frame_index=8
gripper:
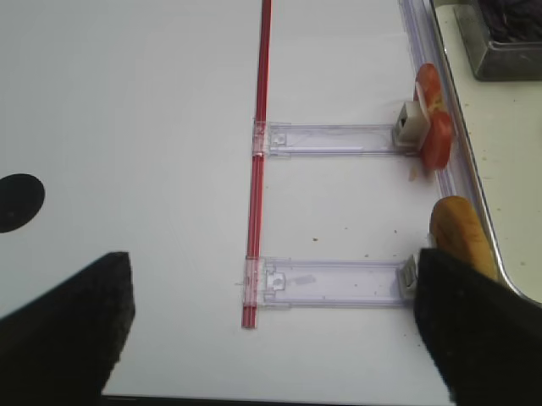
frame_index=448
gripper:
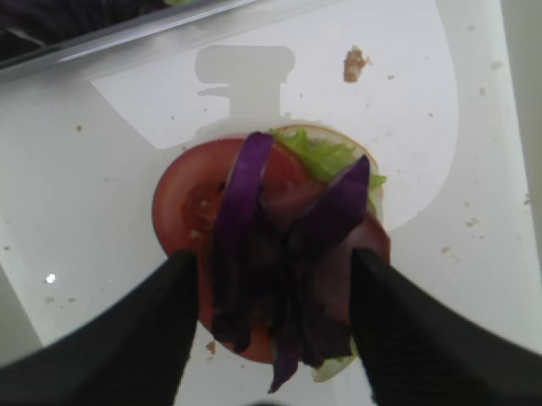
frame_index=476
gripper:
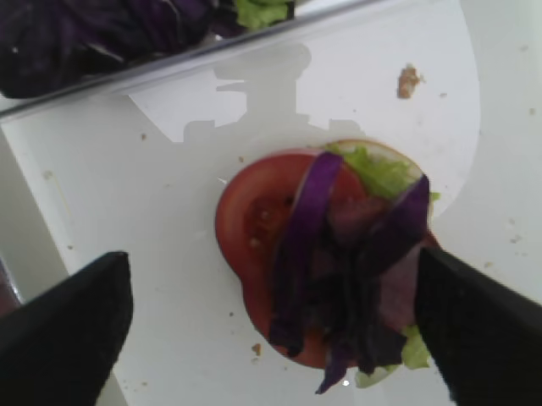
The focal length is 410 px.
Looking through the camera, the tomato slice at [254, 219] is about 160 mm away.
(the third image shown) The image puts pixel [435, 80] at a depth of 175 mm.
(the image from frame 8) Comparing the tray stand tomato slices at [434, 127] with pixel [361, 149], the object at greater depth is pixel [361, 149].
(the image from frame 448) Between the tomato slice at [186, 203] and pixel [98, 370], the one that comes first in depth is pixel [98, 370].
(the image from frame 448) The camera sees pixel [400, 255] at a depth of 191 mm.
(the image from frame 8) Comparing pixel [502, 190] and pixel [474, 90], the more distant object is pixel [474, 90].
